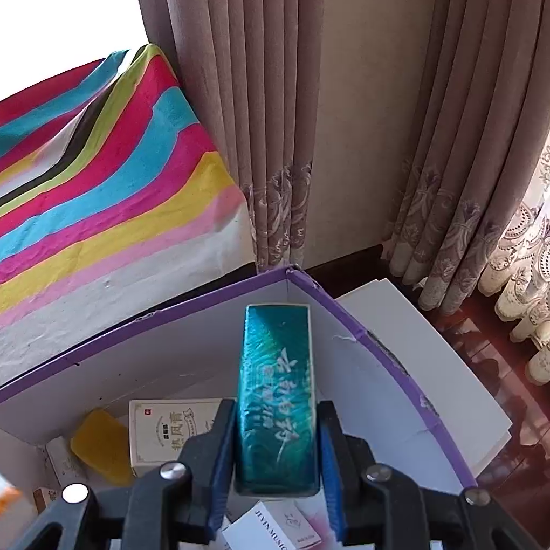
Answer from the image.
With the teal box at (277, 459) as the goal, is the required motion of the yellow sponge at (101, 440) to the left or to the right in the image? Right.
With the teal box at (277, 459) as the destination, does the yellow sponge travel closer to the camera or farther from the camera? Closer.
From this view, does the teal box at (277, 459) appear narrower than 0.4 inches? Nope.
